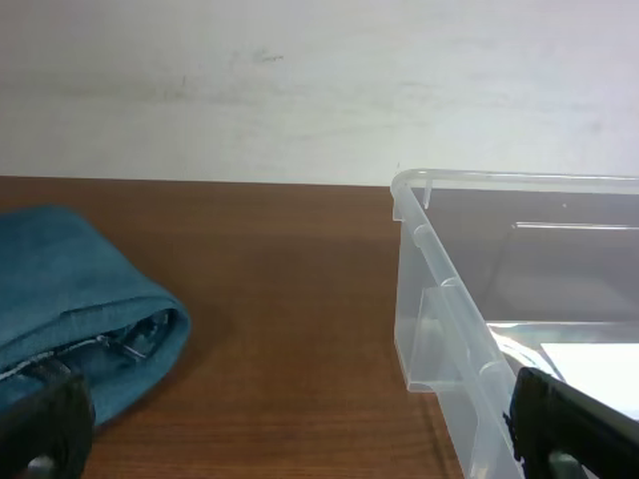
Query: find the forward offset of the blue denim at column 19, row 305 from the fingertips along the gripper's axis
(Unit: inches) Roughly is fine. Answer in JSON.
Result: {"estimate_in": 7}
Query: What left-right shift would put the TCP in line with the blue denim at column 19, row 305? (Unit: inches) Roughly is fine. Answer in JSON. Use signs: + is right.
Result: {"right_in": -8}
